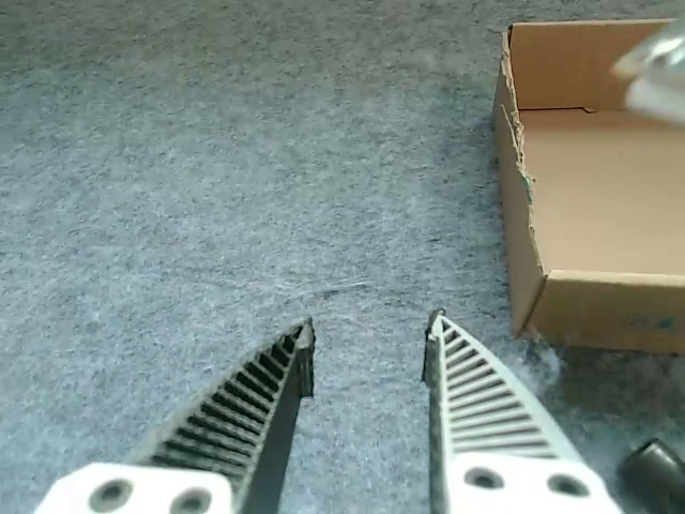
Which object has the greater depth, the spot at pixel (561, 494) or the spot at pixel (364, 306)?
The spot at pixel (364, 306)
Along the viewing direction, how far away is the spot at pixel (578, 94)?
Approximately 26.3cm
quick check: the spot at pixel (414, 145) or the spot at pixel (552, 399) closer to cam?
The spot at pixel (552, 399)
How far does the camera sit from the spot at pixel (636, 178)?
Approximately 23.6cm
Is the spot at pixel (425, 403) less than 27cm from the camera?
Yes
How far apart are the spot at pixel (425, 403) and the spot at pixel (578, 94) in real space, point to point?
Approximately 18.9cm
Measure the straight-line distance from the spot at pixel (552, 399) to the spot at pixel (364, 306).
Approximately 8.4cm
